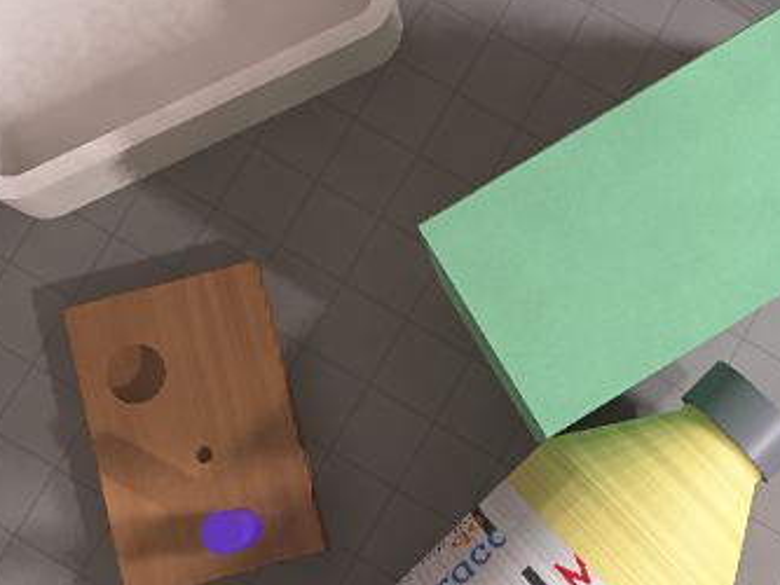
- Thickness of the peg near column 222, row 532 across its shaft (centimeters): 1.1 centimeters
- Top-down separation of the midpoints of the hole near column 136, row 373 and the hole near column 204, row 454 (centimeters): 2.9 centimeters
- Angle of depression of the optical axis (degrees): 82 degrees
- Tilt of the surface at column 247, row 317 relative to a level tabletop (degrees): 0 degrees
